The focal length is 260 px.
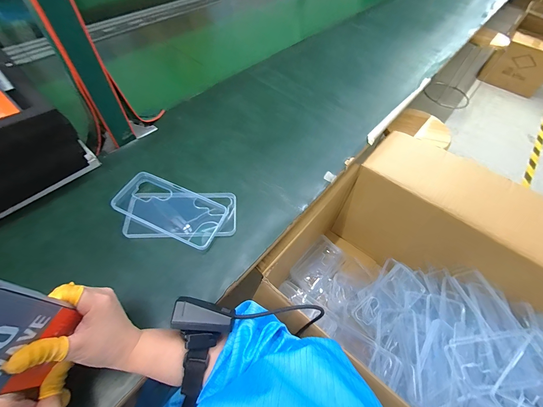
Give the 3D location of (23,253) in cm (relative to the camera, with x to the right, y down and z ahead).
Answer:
(-36.2, 7.3, 37.3)

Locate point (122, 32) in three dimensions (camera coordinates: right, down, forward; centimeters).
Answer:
(-45.5, -52.1, 78.0)

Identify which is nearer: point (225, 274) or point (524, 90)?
point (225, 274)

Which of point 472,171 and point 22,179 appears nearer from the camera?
point 22,179

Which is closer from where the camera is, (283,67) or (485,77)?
(283,67)

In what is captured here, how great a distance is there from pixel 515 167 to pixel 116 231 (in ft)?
7.10

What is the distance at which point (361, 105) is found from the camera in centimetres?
66.4

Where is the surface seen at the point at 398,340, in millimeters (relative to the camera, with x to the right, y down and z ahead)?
(270, 291, 544)

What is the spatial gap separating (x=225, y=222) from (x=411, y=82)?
66.0 cm

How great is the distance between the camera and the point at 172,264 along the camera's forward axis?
0.39 metres

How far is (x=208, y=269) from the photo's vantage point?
384mm

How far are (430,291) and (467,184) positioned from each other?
27.5 cm

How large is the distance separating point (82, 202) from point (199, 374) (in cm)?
33.4

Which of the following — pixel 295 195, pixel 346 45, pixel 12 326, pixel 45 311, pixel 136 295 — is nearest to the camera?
pixel 12 326

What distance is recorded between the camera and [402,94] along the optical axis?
68.4 cm

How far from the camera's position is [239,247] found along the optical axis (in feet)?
1.33

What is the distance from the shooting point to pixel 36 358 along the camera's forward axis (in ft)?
0.71

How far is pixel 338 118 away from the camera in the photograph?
62.0 cm

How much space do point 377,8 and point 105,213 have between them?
4.407 feet

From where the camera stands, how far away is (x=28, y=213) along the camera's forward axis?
413 mm

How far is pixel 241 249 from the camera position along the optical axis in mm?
404

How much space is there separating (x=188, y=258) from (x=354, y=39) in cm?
85.5

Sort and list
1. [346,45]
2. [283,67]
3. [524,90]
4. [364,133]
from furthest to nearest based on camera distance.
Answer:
[524,90] > [346,45] > [283,67] > [364,133]
